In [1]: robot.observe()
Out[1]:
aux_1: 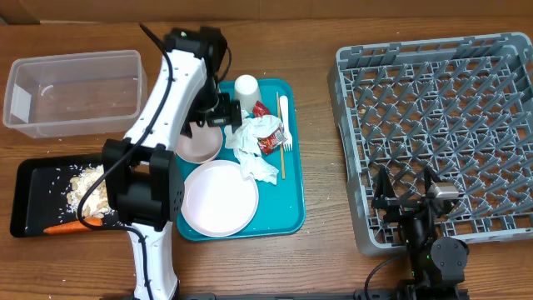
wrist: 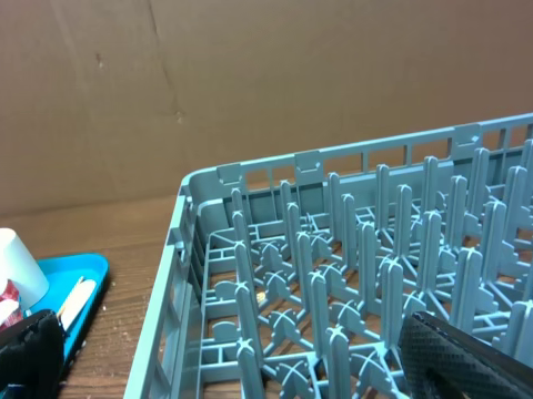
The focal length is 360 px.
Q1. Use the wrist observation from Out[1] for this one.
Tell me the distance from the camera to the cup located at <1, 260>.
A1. 36.3 cm

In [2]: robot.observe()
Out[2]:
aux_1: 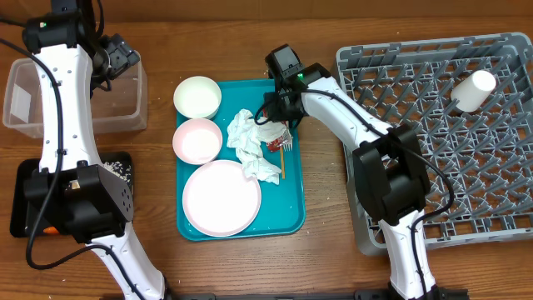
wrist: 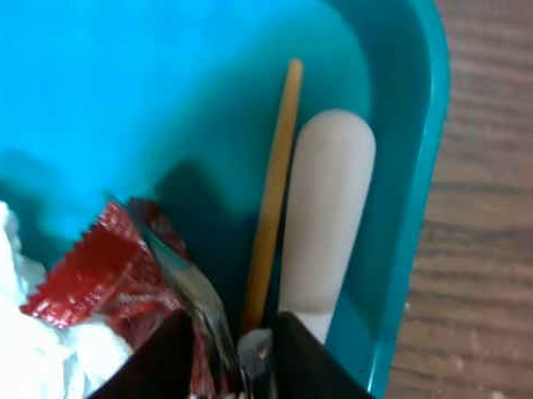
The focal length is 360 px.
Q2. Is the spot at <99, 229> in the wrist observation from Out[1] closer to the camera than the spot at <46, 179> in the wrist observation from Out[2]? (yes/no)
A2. no

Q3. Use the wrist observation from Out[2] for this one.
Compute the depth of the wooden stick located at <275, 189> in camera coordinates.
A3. 10.8 cm

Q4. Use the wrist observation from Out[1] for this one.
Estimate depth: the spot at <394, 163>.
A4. 61.6 cm

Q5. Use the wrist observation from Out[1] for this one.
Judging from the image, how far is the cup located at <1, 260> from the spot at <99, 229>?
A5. 19.1 cm

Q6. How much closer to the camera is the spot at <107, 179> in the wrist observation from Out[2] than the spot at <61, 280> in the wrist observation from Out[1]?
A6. 31.4 cm

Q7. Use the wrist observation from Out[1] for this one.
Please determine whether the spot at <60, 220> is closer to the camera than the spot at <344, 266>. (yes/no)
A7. no

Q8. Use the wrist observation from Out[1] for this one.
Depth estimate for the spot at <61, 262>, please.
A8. 44.8 cm

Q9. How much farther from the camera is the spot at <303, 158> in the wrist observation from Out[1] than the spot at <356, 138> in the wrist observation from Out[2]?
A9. 33.5 cm

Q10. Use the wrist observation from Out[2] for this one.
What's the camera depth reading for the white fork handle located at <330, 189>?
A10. 10.0 cm

